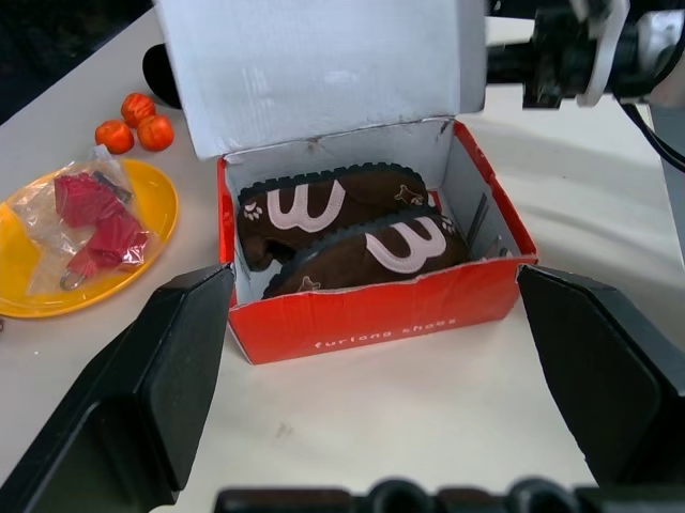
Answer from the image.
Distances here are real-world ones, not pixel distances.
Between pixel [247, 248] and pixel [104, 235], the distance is 13.0 cm.
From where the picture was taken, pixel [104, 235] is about 36.8 cm away.
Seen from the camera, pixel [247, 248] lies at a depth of 35.8 cm.
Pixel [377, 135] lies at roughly 35.2 cm from the camera.
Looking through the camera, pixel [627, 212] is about 39.3 cm away.
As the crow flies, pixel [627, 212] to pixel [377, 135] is 25.0 cm.
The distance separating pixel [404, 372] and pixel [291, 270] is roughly 11.2 cm.
